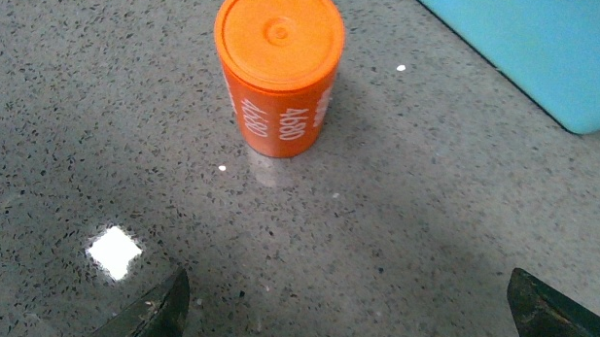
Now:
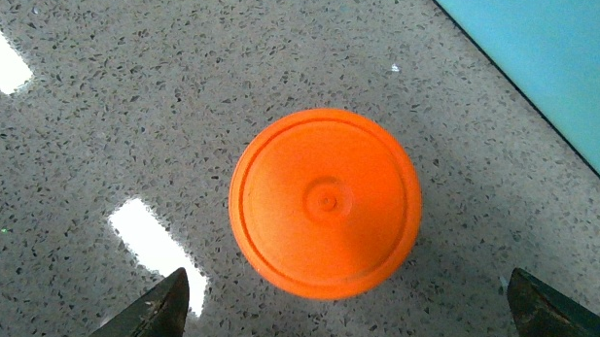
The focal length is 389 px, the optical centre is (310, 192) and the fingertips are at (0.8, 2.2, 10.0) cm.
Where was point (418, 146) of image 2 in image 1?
[358, 58]
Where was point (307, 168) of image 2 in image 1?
[263, 14]
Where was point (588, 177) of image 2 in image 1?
[492, 73]
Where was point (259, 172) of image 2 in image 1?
[232, 18]
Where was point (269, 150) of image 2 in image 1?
[237, 5]
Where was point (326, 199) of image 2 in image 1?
[279, 31]
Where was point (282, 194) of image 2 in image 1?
[249, 30]
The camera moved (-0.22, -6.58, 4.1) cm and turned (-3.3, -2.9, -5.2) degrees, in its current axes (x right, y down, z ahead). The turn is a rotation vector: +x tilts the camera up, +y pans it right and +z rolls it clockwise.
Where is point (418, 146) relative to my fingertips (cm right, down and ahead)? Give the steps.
Same point in image 1: (358, 58)
Lens distortion: small
Corrected for the turn = (358, 58) rotated by (3.3, 2.9, 5.2) degrees = (393, 37)
Shift in y = 37 - 146 = -109 px
Pixels from centre = 37 - 192 = -155 px
Depth = (focal length * move down - pixels from centre * move ahead) / shift = (389 * (-6.58) - (-155) * 4.1) / (-109) = (-2559.62 - (-635.5)) / (-109) = -1924.12 / (-109) = 17.7 cm
Right of the camera = (x - centre x) * depth / focal length = (418 - 310) * 17.7 / 389 = 4.9 cm
Down from the camera = (y - centre y) * depth / focal length = (146 - 192) * 17.7 / 389 = -2.1 cm
From the fingertips = (right, down, depth) - fingertips = (4.9, -2.1, 17.7) - (0.8, 2.2, 10.0) = (4.1, -4.3, 7.7) cm
Between the fingers? no
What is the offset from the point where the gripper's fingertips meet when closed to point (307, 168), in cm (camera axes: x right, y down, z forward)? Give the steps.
Same point in image 1: (263, 14)
Lens distortion: small
Corrected for the turn = (263, 14) rotated by (3.3, 2.9, 5.2) degrees = (300, -16)
Shift in y = -16 - 168 = -184 px
Pixels from centre = -16 - 192 = -208 px
Depth = (focal length * move down - pixels from centre * move ahead) / shift = (389 * (-6.58) - (-208) * 4.1) / (-184) = (-2559.62 - (-852.8)) / (-184) = -1706.82 / (-184) = 9.3 cm
Right of the camera = (x - centre x) * depth / focal length = (307 - 310) * 9.3 / 389 = -0.1 cm
Down from the camera = (y - centre y) * depth / focal length = (168 - 192) * 9.3 / 389 = -0.6 cm
From the fingertips = (right, down, depth) - fingertips = (-0.1, -0.6, 9.3) - (0.8, 2.2, 10.0) = (-0.9, -2.8, -0.7) cm
Between the fingers? no
